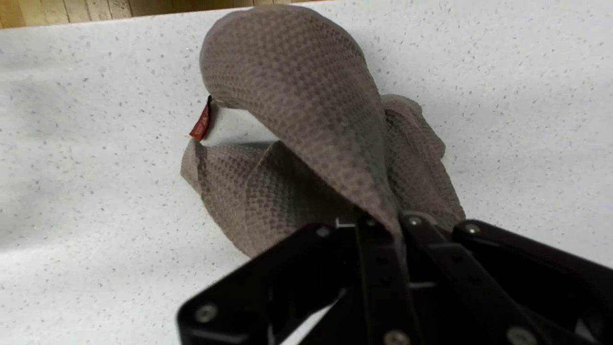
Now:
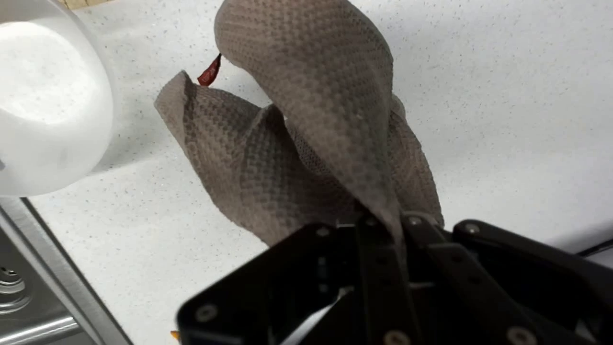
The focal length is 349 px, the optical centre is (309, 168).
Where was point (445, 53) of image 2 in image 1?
[477, 156]
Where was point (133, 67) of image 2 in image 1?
[33, 121]
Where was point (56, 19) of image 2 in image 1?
out of view
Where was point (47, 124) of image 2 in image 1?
out of view
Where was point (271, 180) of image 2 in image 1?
moved
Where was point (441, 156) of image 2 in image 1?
hidden
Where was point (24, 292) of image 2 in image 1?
out of view
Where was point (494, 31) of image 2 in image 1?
[547, 137]
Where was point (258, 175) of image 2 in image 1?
moved
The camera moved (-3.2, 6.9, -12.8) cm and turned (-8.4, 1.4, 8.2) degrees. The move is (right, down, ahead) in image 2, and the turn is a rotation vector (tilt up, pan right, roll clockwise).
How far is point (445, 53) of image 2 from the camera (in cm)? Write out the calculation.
In image 1: (477, 156)
Lens distortion: small
With the camera's turn undone = (477, 156) rotated by (8.4, -1.4, -8.2) degrees = (463, 81)
Parallax in y = 81 - 53 = 28 px
Pixels from centre = 81 - 168 = -87 px
Depth = (focal length · move down - pixels from centre · move ahead) / parallax = (349 · 6.9 - (-87) · (-12.8)) / 28 = (2408.1 - 1113.6) / 28 = 1294.5 / 28 = 46.2 cm
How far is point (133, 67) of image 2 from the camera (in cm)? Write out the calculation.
In image 1: (33, 121)
Lens distortion: small
With the camera's turn undone = (33, 121) rotated by (8.4, -1.4, -8.2) degrees = (4, 109)
Parallax in x = 4 - 133 = -129 px
Pixels from centre = 4 - 309 = -305 px
Depth = (focal length · move right - pixels from centre · move ahead) / parallax = (349 · (-3.2) - (-305) · (-12.8)) / (-129) = (-1116.8 - 3904) / (-129) = -5020.8 / (-129) = 38.9 cm
